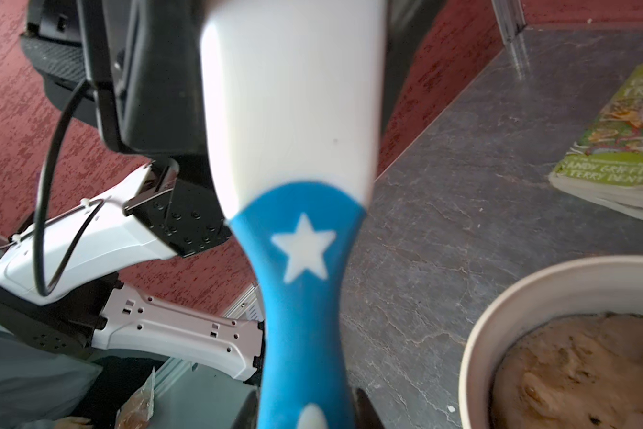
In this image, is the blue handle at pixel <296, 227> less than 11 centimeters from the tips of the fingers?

yes

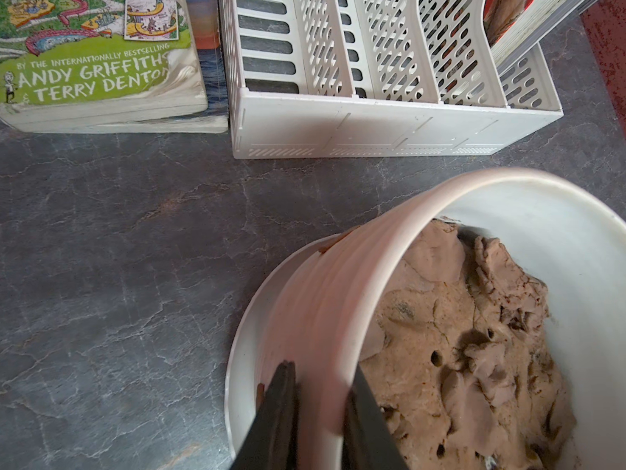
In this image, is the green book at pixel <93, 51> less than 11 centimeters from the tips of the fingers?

no

